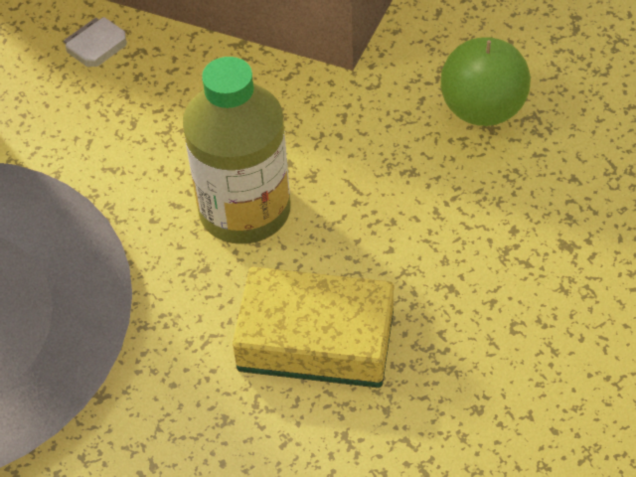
Which is nearer in depth, the plug at pixel x=95, y=42 or the spot at pixel x=121, y=313?
The spot at pixel x=121, y=313.
depth from camera for the bottle at pixel x=238, y=154
(Unit: inches)
About 32.0 inches.
I want to know how far the bottle at pixel x=238, y=154 is from the sponge at pixel x=314, y=327. (Unit: inches)
About 4.5 inches.
I'd like the distance from the camera to the sponge at pixel x=314, y=327. (Unit: inches)
About 31.7 inches.
Say the depth of the spot at pixel x=24, y=415. (Unit: inches)
About 31.5 inches.
Let me know the depth of the spot at pixel x=293, y=136. (Unit: inches)
About 37.0 inches.
Judging from the image, how far is the spot at pixel x=293, y=136 from the plug at pixel x=95, y=42? (Unit: inches)
About 6.7 inches.
